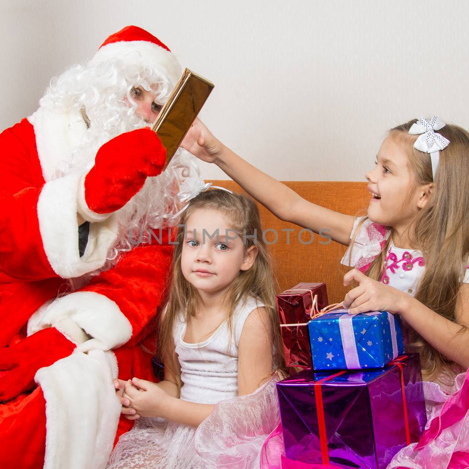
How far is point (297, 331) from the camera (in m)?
1.396
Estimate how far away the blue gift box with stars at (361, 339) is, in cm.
124.6
